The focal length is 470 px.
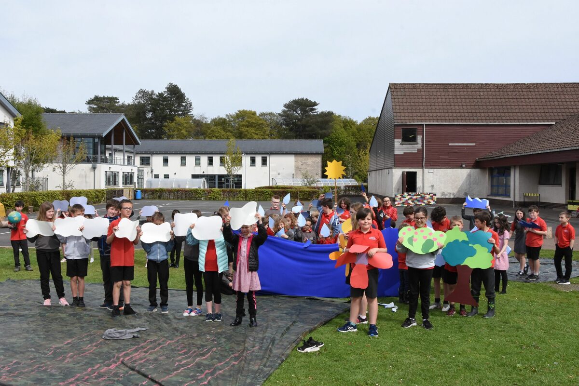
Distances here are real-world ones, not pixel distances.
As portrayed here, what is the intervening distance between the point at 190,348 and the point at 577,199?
2748cm

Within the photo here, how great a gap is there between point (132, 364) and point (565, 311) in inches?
256

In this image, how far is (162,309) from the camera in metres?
7.16

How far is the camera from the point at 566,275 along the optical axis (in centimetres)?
945

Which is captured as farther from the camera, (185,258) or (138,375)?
(185,258)

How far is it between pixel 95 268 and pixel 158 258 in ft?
15.2

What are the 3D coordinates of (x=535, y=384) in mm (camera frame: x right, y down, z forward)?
(2484, 1937, 4715)

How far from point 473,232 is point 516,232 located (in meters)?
3.41

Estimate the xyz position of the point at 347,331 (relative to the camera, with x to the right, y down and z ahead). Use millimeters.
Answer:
(781, 1883, 6336)

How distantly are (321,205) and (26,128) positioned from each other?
45065 mm

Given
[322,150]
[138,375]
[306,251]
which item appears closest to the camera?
[138,375]

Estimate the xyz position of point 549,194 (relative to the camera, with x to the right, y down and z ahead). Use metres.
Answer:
(16.94, 0.13, 30.48)

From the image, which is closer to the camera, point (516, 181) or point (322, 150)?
point (516, 181)

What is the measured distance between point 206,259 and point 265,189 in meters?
39.8

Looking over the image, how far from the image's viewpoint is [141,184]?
62.6 metres

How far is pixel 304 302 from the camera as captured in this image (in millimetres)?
7863

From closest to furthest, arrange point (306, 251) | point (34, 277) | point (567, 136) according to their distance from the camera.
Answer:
point (306, 251), point (34, 277), point (567, 136)

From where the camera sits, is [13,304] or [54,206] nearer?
[13,304]

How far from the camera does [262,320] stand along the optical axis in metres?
6.78

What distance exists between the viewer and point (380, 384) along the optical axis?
4.70 metres

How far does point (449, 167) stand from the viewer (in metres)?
38.2

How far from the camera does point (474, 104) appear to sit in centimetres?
3928

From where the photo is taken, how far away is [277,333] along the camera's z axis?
20.1 feet
